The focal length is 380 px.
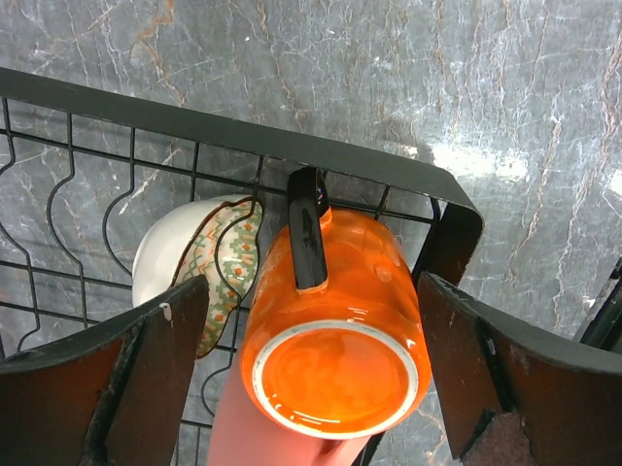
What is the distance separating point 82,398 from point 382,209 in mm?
193

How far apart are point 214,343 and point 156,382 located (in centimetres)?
13.7

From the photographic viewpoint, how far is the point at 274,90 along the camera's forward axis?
21.4cm

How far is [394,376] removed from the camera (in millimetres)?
157

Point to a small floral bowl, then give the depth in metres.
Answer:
[209, 262], 0.254 metres

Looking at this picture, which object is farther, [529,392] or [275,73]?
[275,73]

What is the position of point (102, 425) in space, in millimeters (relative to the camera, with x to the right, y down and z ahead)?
(-43, 39, 76)

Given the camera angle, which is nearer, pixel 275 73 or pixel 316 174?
pixel 316 174

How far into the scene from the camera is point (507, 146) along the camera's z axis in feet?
0.721

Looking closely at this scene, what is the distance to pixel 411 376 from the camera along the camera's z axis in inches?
6.04

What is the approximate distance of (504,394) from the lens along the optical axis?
0.081 meters

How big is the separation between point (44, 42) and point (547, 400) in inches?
10.88

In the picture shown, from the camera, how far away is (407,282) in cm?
17.9

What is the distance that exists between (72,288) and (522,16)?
340 millimetres

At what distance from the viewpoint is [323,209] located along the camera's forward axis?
187 mm

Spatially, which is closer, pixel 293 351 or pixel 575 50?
pixel 293 351

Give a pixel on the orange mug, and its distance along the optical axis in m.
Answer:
[335,330], 0.147 m

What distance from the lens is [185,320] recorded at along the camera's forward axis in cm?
12.2

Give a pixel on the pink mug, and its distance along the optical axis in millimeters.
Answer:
[262,432], 203 millimeters

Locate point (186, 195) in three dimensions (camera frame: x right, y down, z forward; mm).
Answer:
(-84, -25, 246)
